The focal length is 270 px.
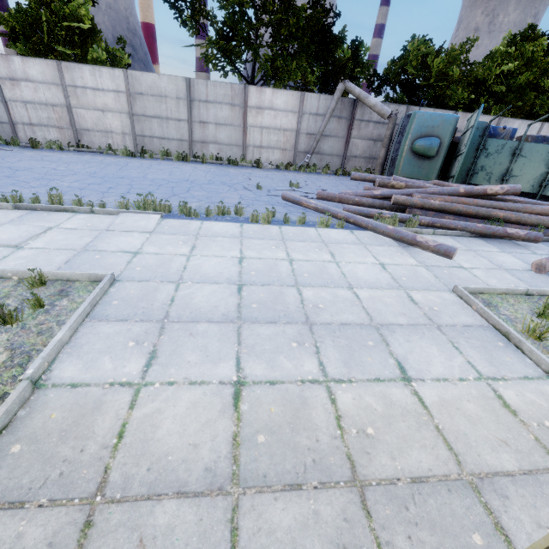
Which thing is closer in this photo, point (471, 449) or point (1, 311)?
point (471, 449)

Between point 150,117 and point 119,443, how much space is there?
16.0 metres

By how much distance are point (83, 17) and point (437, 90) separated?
1975 cm

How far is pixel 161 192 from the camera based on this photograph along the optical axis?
29.6 feet

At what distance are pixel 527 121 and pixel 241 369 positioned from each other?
72.7 ft

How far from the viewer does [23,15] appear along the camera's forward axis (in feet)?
40.3

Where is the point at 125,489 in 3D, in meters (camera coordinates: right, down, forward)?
(-1.12, 1.62, 2.07)

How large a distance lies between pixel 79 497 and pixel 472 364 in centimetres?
433

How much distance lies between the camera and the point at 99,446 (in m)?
2.31

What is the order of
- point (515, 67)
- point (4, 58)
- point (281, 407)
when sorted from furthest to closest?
point (515, 67) → point (4, 58) → point (281, 407)

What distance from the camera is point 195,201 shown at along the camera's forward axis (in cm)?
856

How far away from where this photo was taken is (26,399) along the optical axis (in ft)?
8.45

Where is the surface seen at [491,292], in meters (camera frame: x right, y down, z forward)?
(4.14, 0.35, 5.23)

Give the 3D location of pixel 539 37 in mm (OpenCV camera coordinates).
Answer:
(19658, -17619, 20391)

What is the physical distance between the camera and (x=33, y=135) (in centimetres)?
1411

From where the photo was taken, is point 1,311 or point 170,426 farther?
point 1,311

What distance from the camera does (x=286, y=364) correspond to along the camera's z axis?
128 inches

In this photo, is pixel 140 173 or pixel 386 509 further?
pixel 140 173

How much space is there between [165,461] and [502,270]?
24.5 feet

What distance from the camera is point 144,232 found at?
6160 mm

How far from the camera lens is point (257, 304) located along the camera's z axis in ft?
14.0

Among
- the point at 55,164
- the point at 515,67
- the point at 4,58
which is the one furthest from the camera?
the point at 515,67

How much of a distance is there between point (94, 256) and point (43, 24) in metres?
15.3
